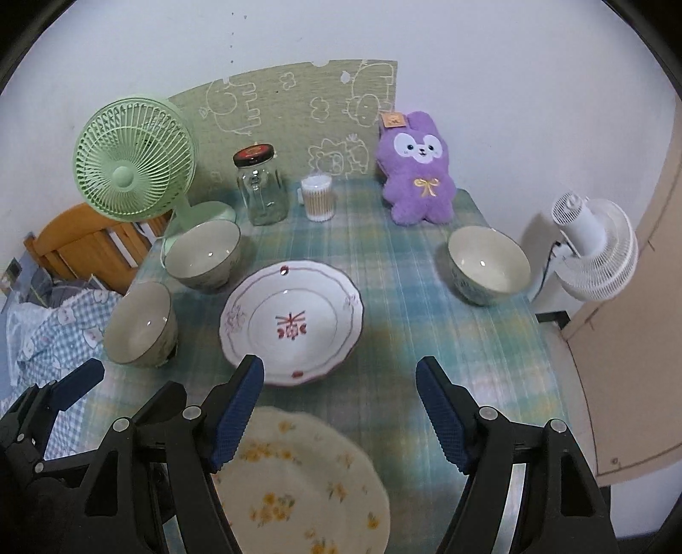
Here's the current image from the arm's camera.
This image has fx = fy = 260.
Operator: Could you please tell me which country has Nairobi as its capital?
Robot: Kenya
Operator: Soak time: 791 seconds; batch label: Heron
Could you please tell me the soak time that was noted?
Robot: The soak time noted is 791 seconds.
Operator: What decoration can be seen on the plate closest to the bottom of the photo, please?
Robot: It is decorated with yellow-orange flowers.
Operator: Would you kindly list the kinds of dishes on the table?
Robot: Bowls and plates
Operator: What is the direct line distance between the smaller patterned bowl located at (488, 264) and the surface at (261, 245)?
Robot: The real-world distance between the smaller patterned bowl located at (488, 264) and the surface at (261, 245) is approximately 363 millimeters.
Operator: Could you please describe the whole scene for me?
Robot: A table with a blue-green plaid covering holds bowls, plates, a glass jar and a purple plush toy. A green fan stands at the back left, and a white fan is off to the right. Black gripper parts reach in from the bottom of the view.
